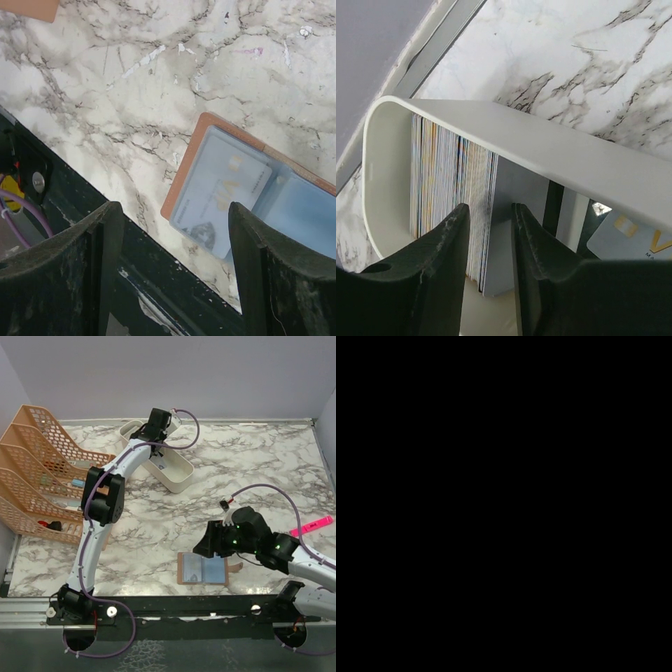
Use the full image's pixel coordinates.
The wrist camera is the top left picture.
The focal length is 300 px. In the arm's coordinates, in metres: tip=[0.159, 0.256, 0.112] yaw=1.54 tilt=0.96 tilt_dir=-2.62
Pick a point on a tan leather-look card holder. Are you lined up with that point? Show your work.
Tan leather-look card holder: at (278, 196)
Going straight down, the gripper lands at: (252, 185)
Error right in the picture ≈ 0.019 m
Error up in the picture ≈ -0.006 m
Picture right, in the arm's axes = (cos(yaw), sin(yaw)) = (cos(1.54), sin(1.54)) = (0.031, 1.000)
Picture up, in the arm's axes = (-sin(yaw), cos(yaw)) = (-1.000, 0.031)
Move = error right * picture right + error up * picture up = 0.019 * (0.031, 1.000) + (-0.006) * (-1.000, 0.031) = (0.007, 0.019) m
Goal = tip + move = (0.159, 0.256) + (0.007, 0.019) = (0.166, 0.275) m
Length of the move = sqrt(0.007^2 + 0.019^2) = 0.02025 m
Lined up (within 0.02 m)? 0.02025 >= 0.02, so no
